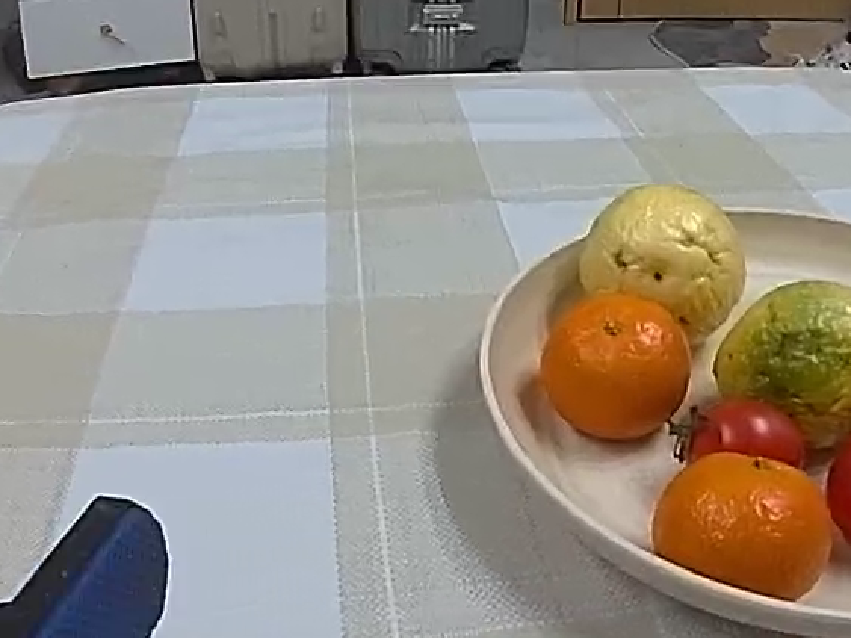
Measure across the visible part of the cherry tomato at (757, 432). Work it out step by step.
True size ≈ 3.0 cm
Endpoints: (686, 426), (802, 436)
Size in pixels = sqrt((802 - 686)^2 + (436 - 426)^2) = 116 px
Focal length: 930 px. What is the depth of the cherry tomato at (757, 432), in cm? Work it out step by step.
Depth = focal length * true size / size in pixels = 930 * 3.0 / 116 = 24.1 cm
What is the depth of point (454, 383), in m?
0.289
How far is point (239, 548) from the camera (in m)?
0.219
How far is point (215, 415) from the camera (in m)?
0.265
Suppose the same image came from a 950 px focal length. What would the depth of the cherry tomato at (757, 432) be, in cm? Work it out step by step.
Depth = focal length * true size / size in pixels = 950 * 3.0 / 116 = 24.6 cm
